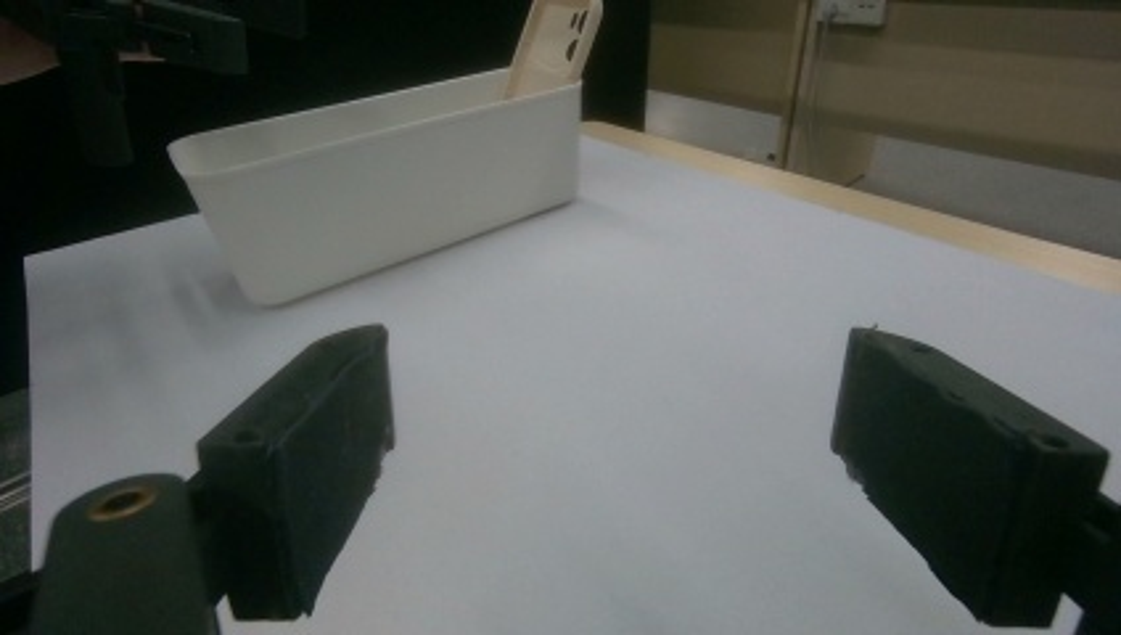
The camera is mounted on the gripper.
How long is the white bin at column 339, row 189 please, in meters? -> 0.259
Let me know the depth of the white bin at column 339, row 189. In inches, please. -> 14.0
